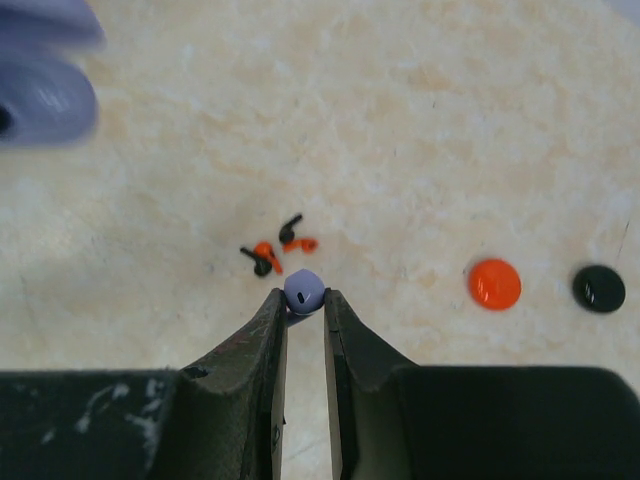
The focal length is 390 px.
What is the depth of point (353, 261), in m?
0.354
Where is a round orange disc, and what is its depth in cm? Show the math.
Pixel: (494, 280)
Edges: (469, 285), (520, 285)
Size in the image = 520 - 469 = 51 px
True size ~ 4.7 cm
Depth = focal length * true size / size in the image = 390 * 4.7 / 51 = 35.9 cm
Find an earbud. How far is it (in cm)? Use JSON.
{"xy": [285, 235], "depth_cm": 34.0}
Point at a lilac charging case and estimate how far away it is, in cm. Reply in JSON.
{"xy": [47, 95], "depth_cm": 7.7}
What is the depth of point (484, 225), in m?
0.384
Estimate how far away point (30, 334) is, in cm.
29.9
